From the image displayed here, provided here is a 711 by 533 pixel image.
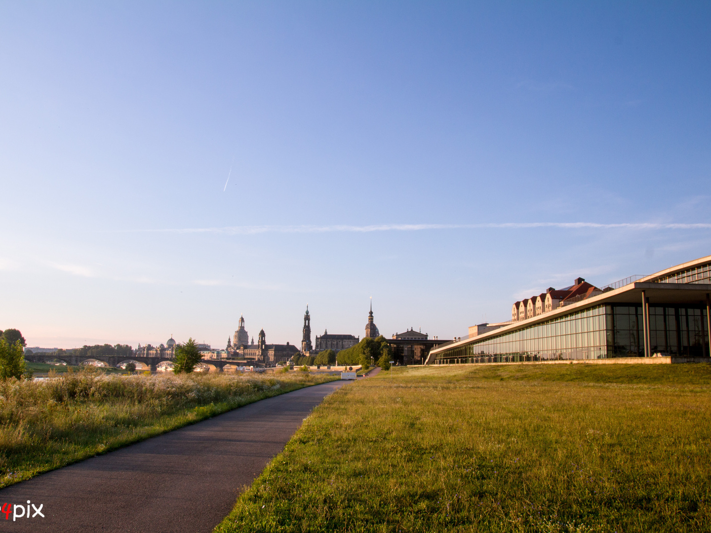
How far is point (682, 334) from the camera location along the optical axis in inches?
2035

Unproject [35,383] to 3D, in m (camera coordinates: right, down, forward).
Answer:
(-12.77, 4.68, 18.68)

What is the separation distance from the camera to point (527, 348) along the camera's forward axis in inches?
2712

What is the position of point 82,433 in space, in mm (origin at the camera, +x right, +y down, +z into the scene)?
(-7158, 4366, 12282)

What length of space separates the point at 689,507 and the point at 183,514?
713cm

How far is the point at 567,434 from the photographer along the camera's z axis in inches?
474

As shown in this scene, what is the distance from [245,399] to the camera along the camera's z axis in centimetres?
2424

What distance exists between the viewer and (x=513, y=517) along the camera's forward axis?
20.6 ft

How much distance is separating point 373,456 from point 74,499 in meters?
5.38

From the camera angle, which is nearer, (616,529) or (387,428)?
(616,529)

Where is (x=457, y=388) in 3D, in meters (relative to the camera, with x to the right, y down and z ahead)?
(6.96, 8.32, 32.25)

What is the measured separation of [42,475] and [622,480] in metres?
10.1

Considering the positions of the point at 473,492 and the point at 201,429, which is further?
the point at 201,429

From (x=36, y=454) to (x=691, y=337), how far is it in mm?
60145

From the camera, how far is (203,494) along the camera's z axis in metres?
7.62

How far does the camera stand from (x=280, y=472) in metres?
8.68

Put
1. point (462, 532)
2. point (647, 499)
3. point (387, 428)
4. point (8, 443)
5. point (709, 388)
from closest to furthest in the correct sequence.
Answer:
point (462, 532) → point (647, 499) → point (8, 443) → point (387, 428) → point (709, 388)

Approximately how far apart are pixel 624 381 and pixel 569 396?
16.1 meters

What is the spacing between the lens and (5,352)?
1013 inches

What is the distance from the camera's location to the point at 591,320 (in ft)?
176

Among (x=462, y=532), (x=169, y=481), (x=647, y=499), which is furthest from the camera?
(x=169, y=481)

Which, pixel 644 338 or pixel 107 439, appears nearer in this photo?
pixel 107 439

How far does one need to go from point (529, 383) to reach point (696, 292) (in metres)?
20.7
